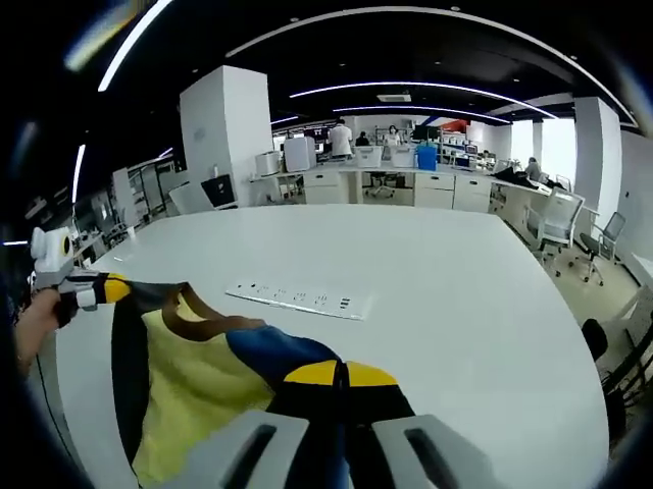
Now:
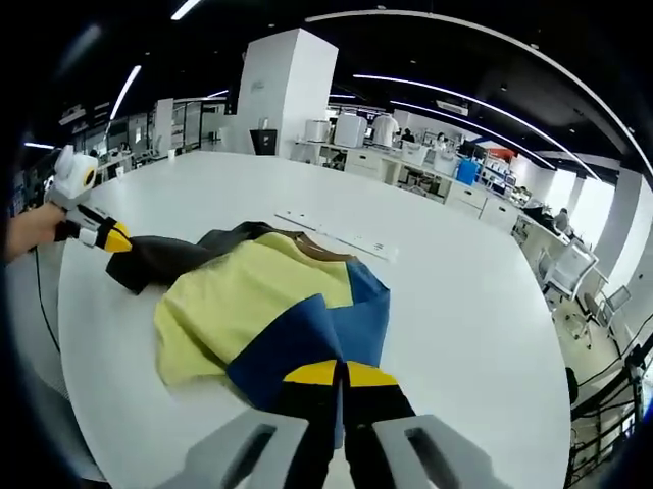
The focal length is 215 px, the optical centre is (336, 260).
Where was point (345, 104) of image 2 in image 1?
[291, 126]
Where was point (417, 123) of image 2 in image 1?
[366, 123]
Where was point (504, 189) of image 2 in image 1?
[468, 160]
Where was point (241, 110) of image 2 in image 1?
[190, 164]
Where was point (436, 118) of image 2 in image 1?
[382, 113]
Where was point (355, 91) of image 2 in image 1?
[296, 111]
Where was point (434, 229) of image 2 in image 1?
[409, 247]
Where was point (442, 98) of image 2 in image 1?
[382, 91]
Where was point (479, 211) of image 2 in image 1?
[451, 193]
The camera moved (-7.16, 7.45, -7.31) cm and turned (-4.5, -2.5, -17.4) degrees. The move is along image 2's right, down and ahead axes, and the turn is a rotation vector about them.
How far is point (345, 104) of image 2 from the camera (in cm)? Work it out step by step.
Match in image 1: (291, 126)
Lens distortion: too large to triangulate
Depth by eye: about 492.8 cm
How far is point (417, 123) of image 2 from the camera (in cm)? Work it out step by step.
Match in image 1: (366, 123)
Lens distortion: too large to triangulate
Depth by eye: about 468.8 cm
